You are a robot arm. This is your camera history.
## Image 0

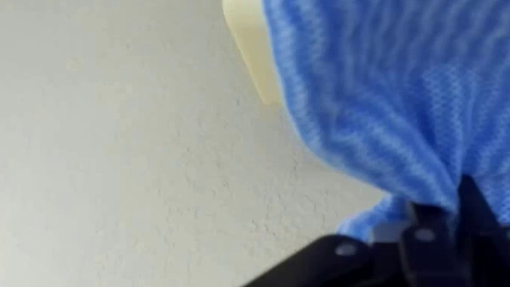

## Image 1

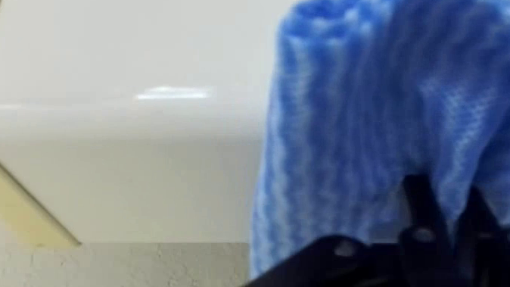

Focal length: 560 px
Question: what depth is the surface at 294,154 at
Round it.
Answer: The depth is 6 inches.

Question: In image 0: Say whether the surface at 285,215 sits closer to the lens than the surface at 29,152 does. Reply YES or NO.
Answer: YES

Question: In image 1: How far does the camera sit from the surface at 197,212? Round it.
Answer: Estimated at 8 inches.

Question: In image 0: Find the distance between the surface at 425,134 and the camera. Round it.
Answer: 6 inches from the camera.

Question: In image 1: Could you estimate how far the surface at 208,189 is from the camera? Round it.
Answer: The camera is 7 inches from the surface at 208,189.

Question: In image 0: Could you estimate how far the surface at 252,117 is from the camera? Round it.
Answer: Close to 18 inches.

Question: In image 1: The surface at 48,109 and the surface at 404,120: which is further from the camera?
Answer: I think the surface at 48,109.

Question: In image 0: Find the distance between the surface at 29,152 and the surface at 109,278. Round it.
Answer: They're about 6 inches apart.

